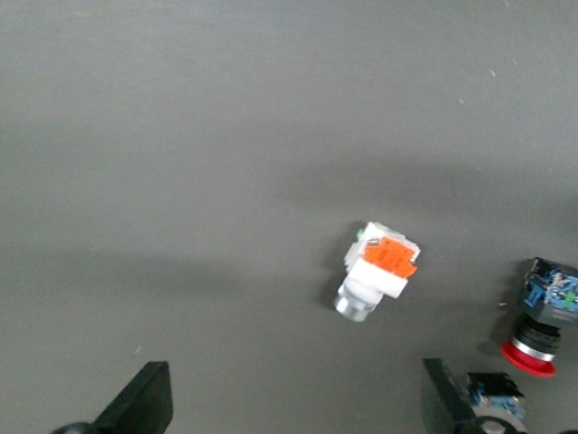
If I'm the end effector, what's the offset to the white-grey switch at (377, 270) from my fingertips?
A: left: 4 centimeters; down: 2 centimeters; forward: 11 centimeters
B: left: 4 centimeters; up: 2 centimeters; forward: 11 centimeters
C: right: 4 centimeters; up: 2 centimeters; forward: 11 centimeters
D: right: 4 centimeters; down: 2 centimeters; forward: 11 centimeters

C

